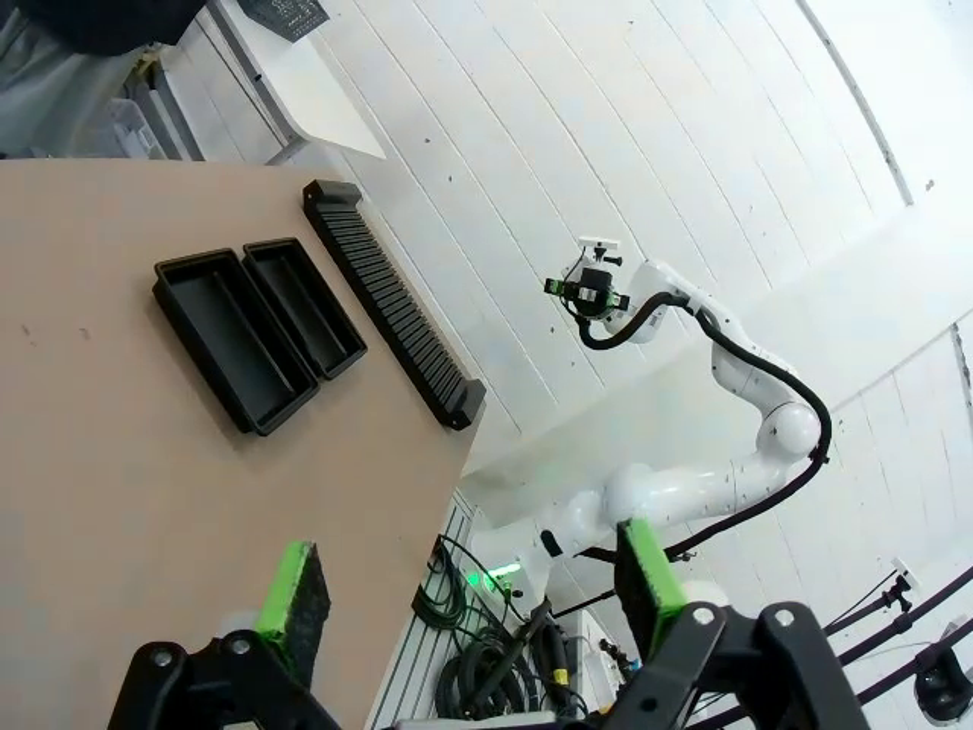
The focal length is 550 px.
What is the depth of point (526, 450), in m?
2.097
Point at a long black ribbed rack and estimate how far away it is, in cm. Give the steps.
Pixel: (453, 399)
Edge pixels: (318, 182), (472, 422)
Size in the image = √((472 - 318)² + (422 - 182)²) = 285 px
Actual size ≈ 47.1 cm
Distance from the camera = focal length × actual size / size in the image = 550 × 47.1 / 285 = 90.9 cm
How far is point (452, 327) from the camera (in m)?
2.072
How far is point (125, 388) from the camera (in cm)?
37.1
